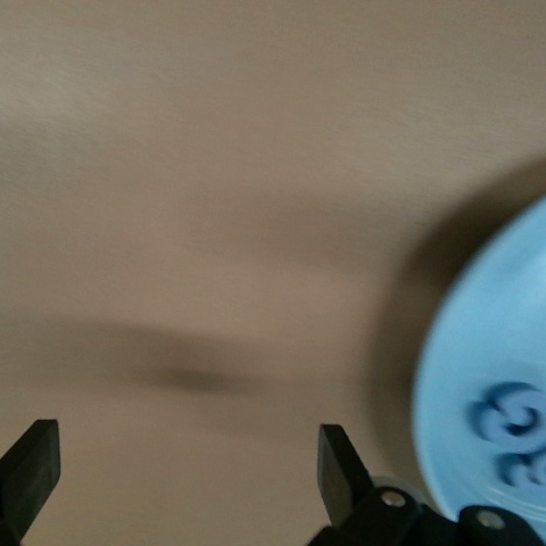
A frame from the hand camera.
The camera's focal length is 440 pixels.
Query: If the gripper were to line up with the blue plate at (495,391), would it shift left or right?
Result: right
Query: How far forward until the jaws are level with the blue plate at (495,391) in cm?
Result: 3.8 cm
